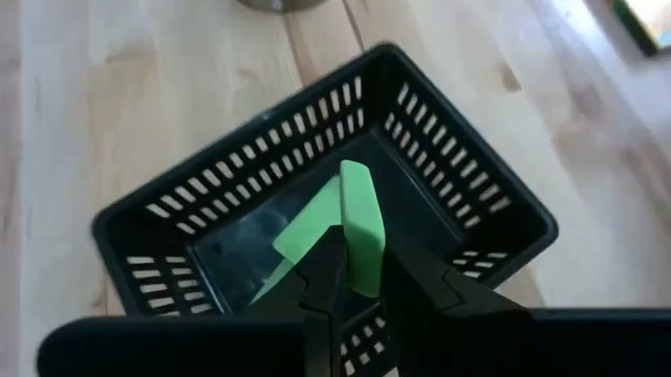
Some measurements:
Relative to the camera, point 429,132 sits at a depth of 16.3cm.
The range offset of point 472,109 beyond point 480,206 is 5.4cm.
The estimated depth of point 89,22 from the camera is 23.7cm.
The camera sees point 514,218 at a depth of 14.0cm.
